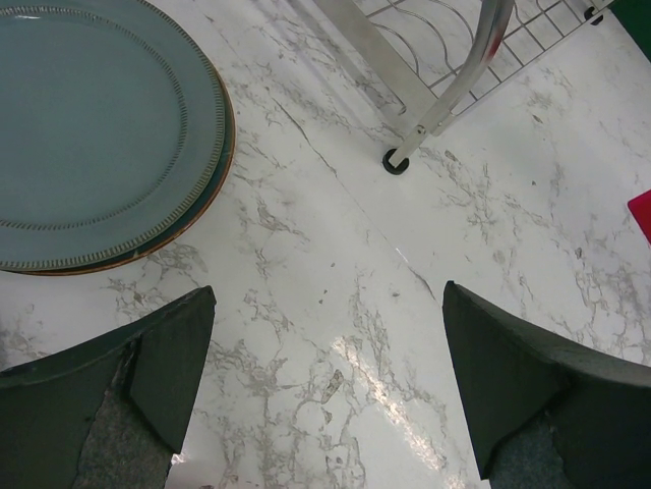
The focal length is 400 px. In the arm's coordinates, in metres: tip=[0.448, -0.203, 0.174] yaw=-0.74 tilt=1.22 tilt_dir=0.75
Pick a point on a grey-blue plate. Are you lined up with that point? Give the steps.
Grey-blue plate: at (114, 112)
Where the gripper would land if lowered straight down: (279, 339)
Gap right in the picture ~ -0.129 m
Gap up in the picture ~ 0.153 m
Picture right, in the arm's axes = (cos(yaw), sin(yaw)) = (cos(-0.74), sin(-0.74)) = (0.738, -0.674)
Picture up, in the arm's axes = (-sin(yaw), cos(yaw)) = (0.674, 0.738)
Move = gap right * picture right + gap up * picture up = -0.129 * (0.738, -0.674) + 0.153 * (0.674, 0.738) = (0.008, 0.200) m
New position = tip + move = (0.448, -0.203) + (0.008, 0.200) = (0.456, -0.003) m
Distance to move = sqrt(0.008**2 + 0.200**2) = 0.200 m
Lined up (within 0.02 m)? 0.200 >= 0.02, so no
